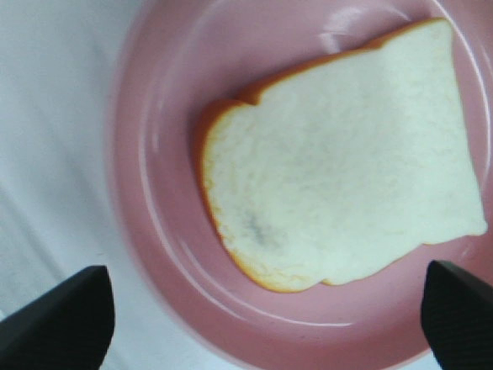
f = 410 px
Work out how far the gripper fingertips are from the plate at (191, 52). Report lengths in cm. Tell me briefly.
My estimate: 10.9 centimetres.
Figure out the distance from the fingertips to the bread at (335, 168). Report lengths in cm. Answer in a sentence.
It measures 7.7 centimetres.
